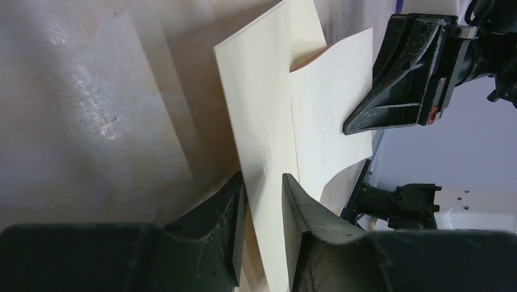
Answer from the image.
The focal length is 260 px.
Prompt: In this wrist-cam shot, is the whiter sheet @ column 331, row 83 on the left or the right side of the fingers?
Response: Right!

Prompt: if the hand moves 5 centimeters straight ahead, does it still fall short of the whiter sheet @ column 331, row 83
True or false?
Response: True

